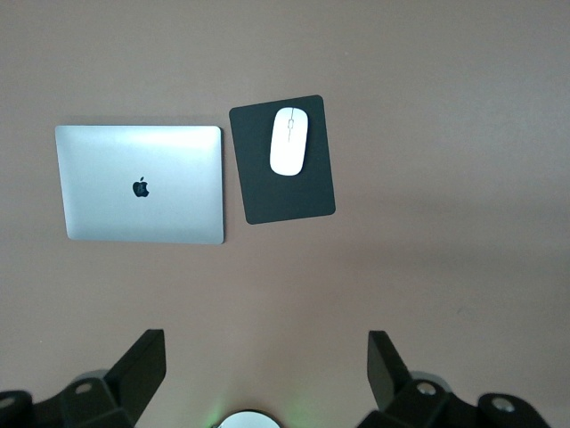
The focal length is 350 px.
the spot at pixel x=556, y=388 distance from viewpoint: 66.2 centimetres
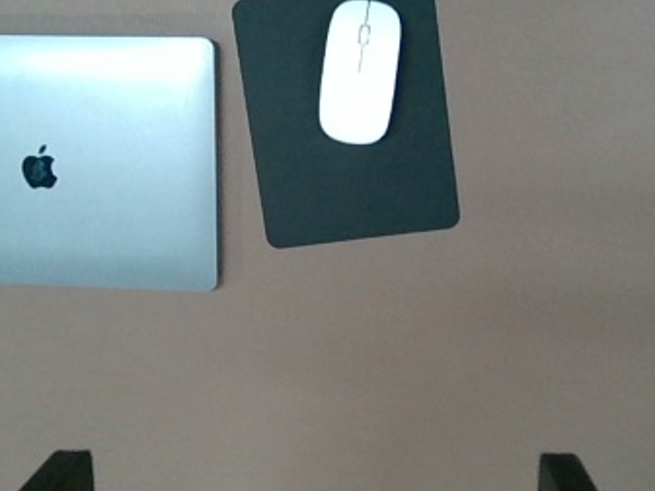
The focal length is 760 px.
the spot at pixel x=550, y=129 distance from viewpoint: 60.4 centimetres
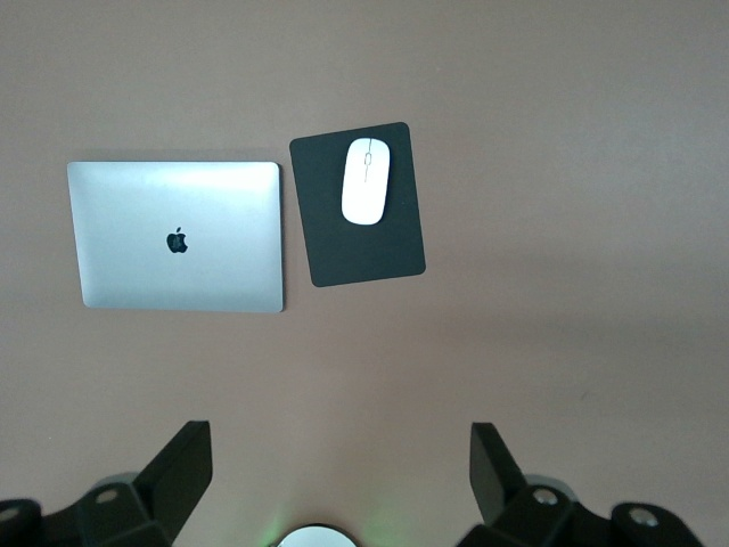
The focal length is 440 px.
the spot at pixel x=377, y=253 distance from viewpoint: 62.1 centimetres
